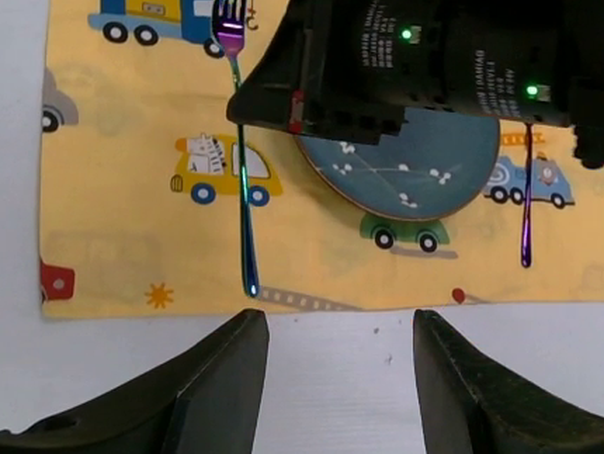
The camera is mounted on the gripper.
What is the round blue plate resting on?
The plate is on a yellow mat printed with cartoon vehicles.
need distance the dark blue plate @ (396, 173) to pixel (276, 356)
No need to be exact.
8 inches.
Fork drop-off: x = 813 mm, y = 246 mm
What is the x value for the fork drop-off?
813 mm
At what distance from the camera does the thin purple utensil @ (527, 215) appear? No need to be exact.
21 inches.
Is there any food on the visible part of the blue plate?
No, there is no food on the visible part of the plate.
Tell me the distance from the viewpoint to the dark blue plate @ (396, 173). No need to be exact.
19 inches.
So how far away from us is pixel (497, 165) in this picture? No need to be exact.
21 inches.
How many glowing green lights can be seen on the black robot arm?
Two
